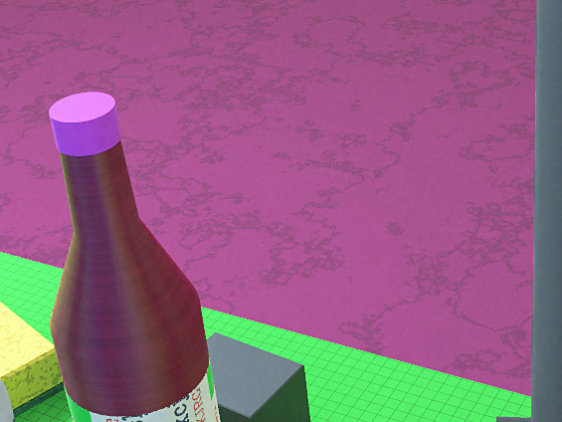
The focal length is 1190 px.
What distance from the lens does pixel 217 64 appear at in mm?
2775

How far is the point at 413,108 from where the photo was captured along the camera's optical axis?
8.149ft

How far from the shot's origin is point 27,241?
7.182ft

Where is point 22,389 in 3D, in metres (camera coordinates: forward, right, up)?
(0.816, -0.178, -0.123)

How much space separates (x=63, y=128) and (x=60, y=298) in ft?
0.31

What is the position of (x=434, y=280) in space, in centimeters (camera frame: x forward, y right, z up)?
(195.9, 25.2, -11.4)

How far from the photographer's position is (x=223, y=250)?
6.883 feet

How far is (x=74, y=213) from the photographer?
1.816ft

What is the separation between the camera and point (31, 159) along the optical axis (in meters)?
2.46

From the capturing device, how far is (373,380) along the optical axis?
0.82 meters

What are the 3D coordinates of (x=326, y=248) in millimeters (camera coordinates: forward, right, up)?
(2071, 80, -65)

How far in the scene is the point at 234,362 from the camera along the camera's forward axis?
2.489 feet

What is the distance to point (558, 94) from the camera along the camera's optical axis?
0.47m
